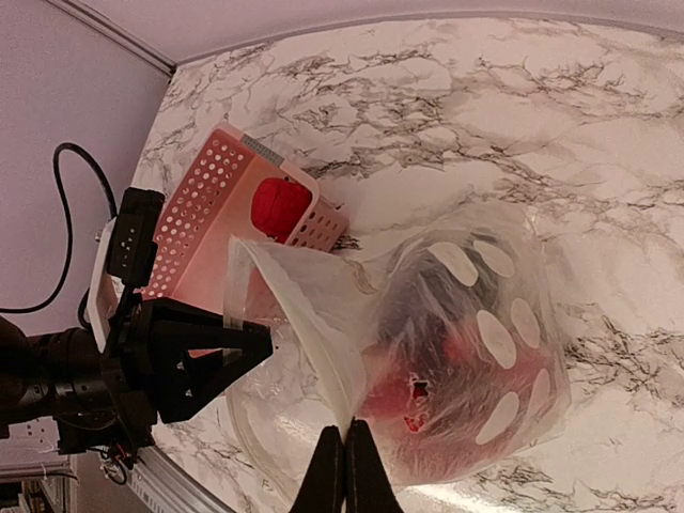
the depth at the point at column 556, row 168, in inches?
12.1
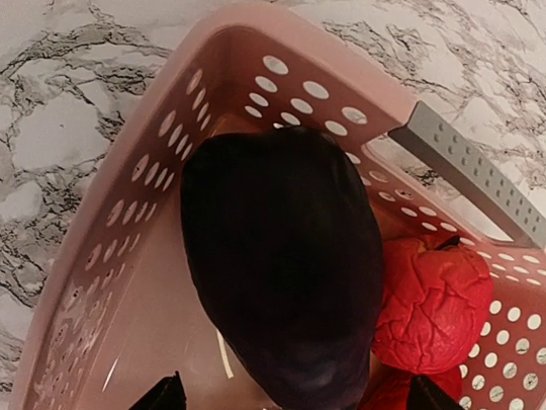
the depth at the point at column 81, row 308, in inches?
4.0
